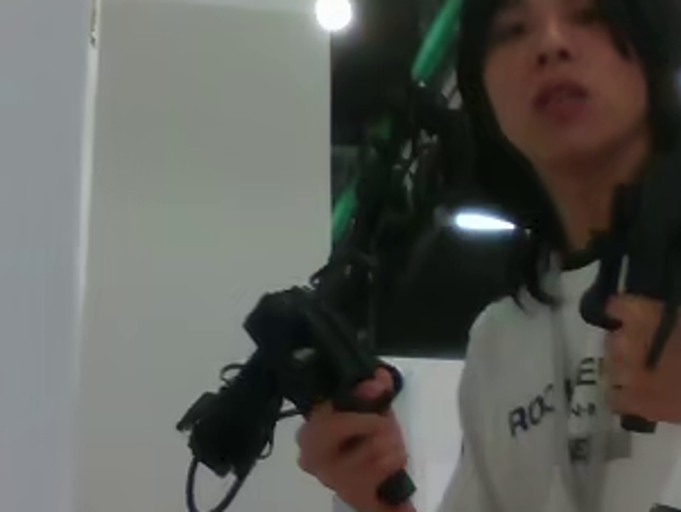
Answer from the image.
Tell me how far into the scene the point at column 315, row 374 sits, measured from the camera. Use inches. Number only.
45.5
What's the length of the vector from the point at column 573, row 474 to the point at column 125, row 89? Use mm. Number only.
1368
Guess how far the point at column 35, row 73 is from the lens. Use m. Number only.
0.859
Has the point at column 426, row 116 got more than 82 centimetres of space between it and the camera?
Yes
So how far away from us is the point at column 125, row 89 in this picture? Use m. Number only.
2.308
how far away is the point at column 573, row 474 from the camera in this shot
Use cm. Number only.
114.4
